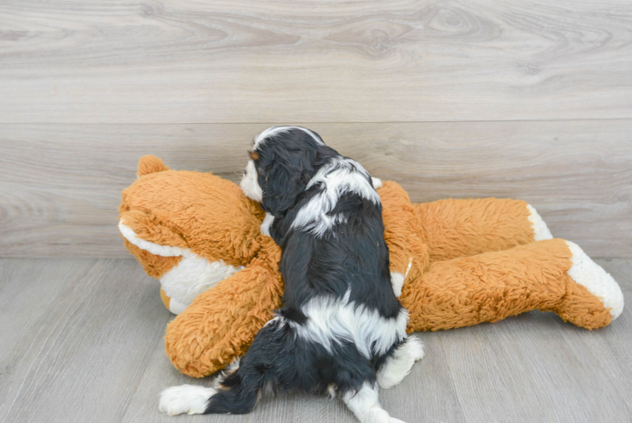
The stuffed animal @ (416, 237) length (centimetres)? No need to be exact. around 57cm
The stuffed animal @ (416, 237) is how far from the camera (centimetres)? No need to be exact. around 82cm
